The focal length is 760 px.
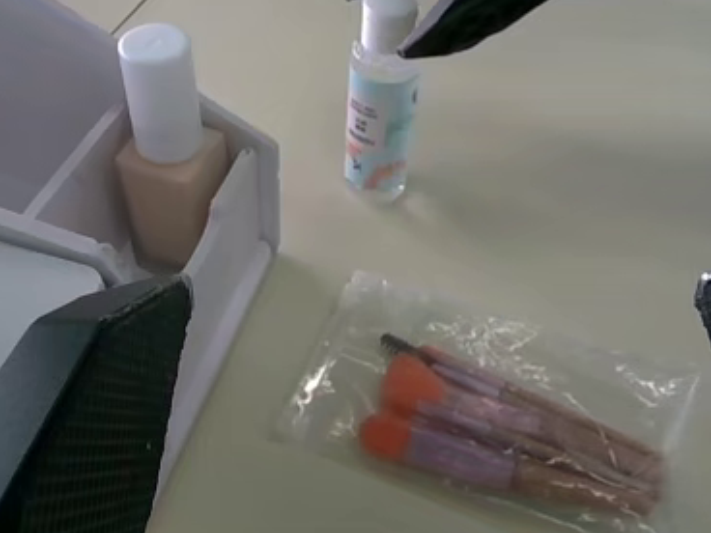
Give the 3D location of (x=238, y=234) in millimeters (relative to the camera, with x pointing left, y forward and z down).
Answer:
(46, 303, -13)

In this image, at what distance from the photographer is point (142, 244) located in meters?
0.32

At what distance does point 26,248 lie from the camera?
0.19m

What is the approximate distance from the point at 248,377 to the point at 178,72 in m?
0.13

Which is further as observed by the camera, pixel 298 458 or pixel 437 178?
pixel 437 178

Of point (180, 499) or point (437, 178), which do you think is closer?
point (180, 499)

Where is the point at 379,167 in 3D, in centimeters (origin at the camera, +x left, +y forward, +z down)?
(-1.2, 36.6, -4.9)

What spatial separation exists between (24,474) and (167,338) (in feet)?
0.11

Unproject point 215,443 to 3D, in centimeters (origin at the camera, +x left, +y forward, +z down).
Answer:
(5.4, 29.9, 6.8)

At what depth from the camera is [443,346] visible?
1.086 feet

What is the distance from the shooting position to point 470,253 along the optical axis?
368 mm

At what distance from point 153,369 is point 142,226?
0.23 meters

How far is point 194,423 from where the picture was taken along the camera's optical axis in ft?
0.97

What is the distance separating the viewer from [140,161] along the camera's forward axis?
276mm

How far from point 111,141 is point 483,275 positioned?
0.18 metres

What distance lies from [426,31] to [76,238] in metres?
0.16

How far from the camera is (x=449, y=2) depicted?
0.950ft

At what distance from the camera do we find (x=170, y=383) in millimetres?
96

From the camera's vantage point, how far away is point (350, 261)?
36.4cm
